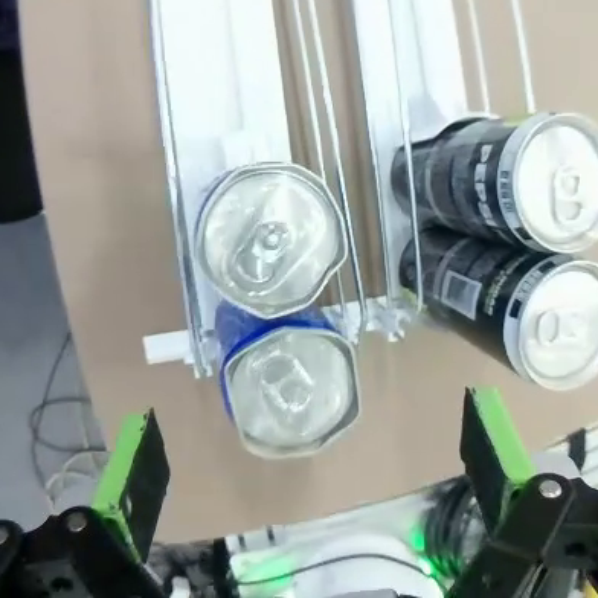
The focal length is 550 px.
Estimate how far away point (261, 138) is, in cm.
31.0
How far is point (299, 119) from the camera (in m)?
0.316
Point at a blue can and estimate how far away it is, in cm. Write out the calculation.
Pixel: (289, 372)
Edge pixels: (220, 379), (357, 379)
Size in the image = 357 − 220 = 137 px
Physical size ≈ 4.9 cm
Distance = focal length × physical size / size in the image = 550 × 4.9 / 137 = 19.7 cm
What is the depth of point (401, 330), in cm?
34.7
